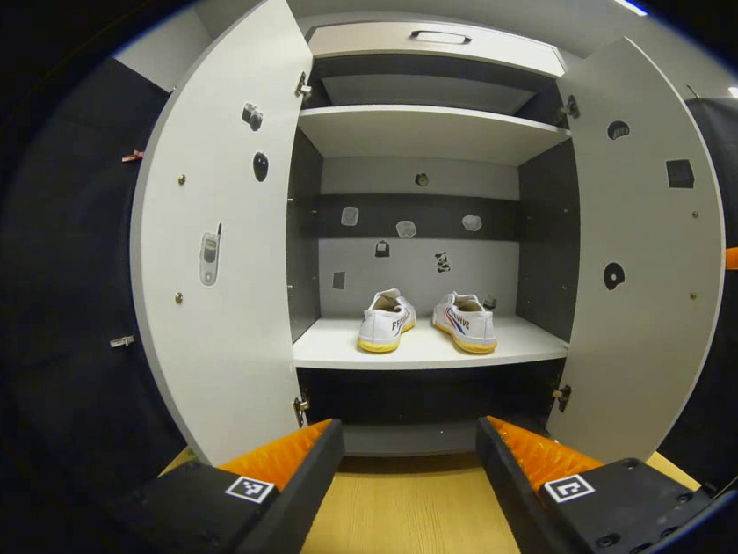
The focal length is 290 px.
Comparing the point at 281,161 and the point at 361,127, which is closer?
the point at 281,161

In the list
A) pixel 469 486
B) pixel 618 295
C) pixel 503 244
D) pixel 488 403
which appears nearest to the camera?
pixel 618 295

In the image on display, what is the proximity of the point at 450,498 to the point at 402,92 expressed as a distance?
98.6 centimetres

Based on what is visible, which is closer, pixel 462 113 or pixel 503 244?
pixel 462 113

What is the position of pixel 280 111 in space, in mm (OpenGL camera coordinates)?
(-135, 265, -319)

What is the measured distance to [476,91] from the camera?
0.483 meters

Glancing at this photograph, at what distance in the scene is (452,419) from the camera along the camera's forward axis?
0.464 m

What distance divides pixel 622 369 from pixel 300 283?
21.28 inches

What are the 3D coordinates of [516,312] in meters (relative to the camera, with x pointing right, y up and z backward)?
(0.367, -0.100, -0.629)

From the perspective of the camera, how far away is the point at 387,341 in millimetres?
423

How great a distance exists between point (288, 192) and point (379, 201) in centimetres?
27.5

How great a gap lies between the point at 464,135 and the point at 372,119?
187mm

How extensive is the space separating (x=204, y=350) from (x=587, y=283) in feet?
1.570

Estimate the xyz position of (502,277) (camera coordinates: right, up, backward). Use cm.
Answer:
(33.2, 0.1, -64.3)

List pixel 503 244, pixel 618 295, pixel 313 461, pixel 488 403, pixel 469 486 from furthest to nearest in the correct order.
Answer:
1. pixel 503 244
2. pixel 488 403
3. pixel 469 486
4. pixel 618 295
5. pixel 313 461

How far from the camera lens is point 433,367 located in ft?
1.262

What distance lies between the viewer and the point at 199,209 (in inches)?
7.90

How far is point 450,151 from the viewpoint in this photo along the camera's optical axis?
57.0cm

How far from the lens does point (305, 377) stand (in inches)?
18.44

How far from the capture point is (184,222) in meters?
0.184

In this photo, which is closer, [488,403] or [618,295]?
[618,295]

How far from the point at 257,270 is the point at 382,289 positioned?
39.7cm

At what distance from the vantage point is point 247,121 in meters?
0.245
